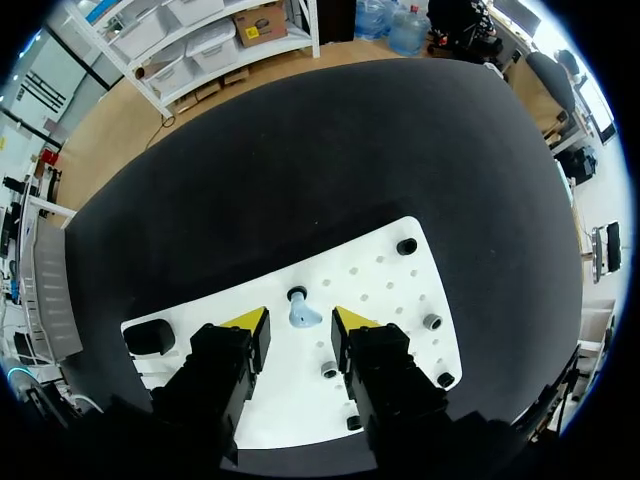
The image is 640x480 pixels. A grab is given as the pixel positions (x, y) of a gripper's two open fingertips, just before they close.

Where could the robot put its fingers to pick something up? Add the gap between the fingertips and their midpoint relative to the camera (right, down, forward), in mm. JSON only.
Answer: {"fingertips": [[277, 317], [328, 288]], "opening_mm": 38, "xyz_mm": [-3, 44, 128]}

